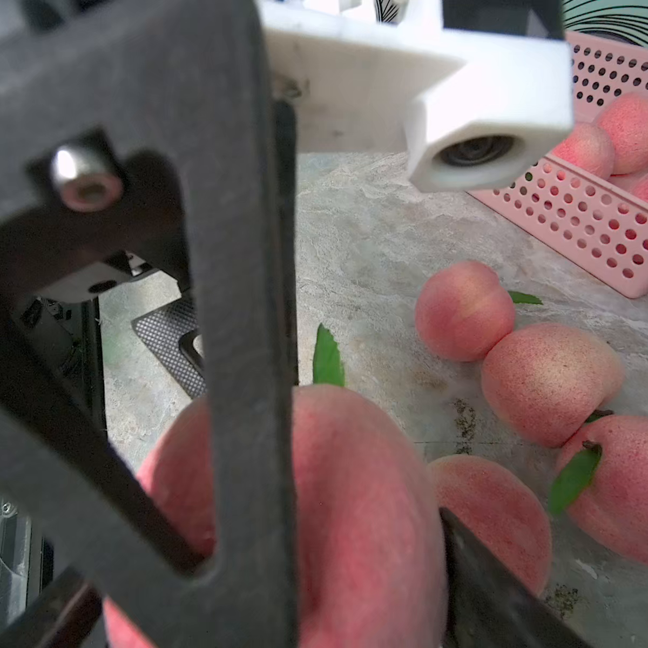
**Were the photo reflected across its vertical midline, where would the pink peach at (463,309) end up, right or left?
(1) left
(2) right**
1

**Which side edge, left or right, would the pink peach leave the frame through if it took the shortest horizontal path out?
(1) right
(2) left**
1

